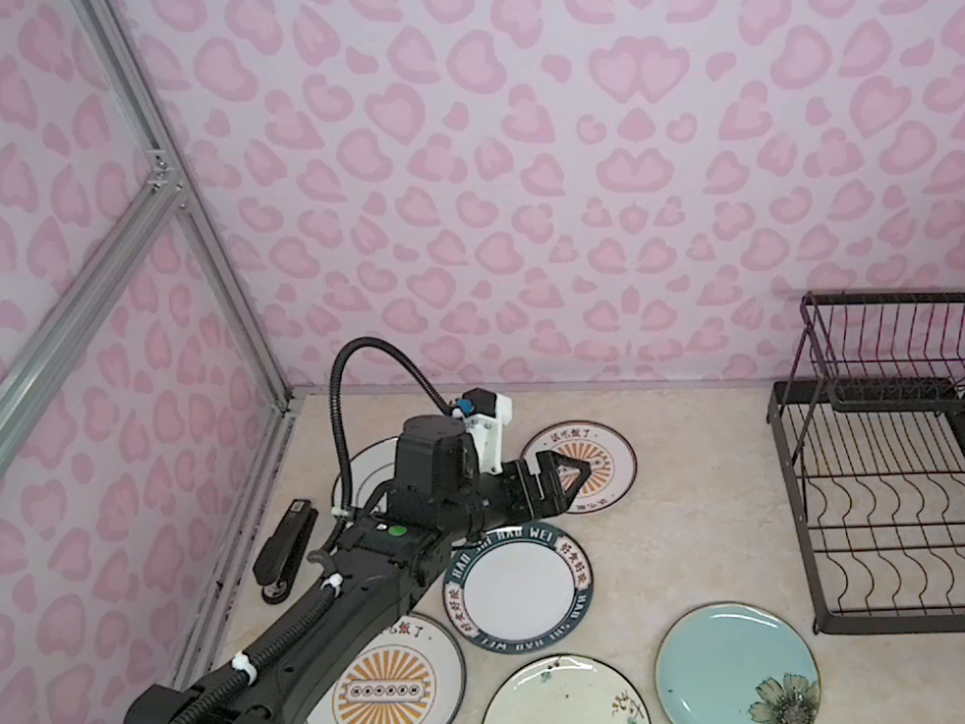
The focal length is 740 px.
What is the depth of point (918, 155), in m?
0.967
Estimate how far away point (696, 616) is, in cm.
94.4
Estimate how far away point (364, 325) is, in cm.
117.6
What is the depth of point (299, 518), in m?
1.043
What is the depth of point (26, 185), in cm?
73.4
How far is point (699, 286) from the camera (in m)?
1.120
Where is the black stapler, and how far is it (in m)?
(299, 520), 1.038 m
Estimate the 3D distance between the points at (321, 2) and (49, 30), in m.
0.275
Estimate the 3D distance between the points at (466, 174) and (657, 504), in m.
0.531
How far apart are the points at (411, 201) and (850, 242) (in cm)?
62.6
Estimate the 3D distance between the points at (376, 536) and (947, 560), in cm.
75.9
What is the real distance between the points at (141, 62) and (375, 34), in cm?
27.6
